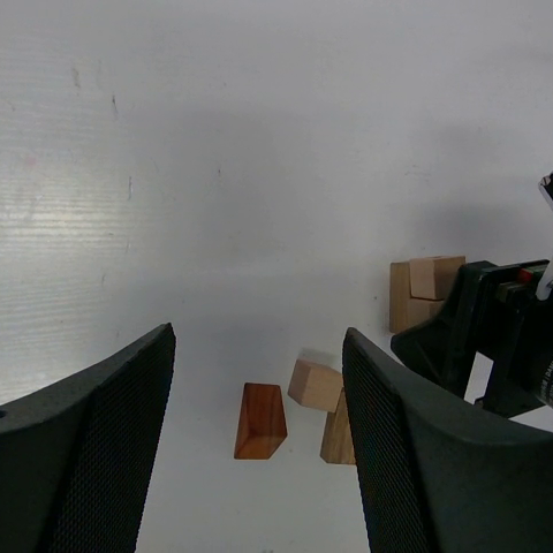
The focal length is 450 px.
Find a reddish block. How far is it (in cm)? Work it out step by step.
Position in the image: (260, 421)
Edges: (259, 458), (268, 385)
Apparent size = sqrt((268 - 259)^2 + (458 - 385)^2) = 74 px
Real size ≈ 5.6 cm
Distance from the camera = focal length * real size / apparent size = 450 * 5.6 / 74 = 34.1 cm
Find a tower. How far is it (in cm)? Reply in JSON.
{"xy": [425, 294], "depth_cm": 34.0}
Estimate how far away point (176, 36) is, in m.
0.321
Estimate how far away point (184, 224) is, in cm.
32.9
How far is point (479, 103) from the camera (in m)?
0.408
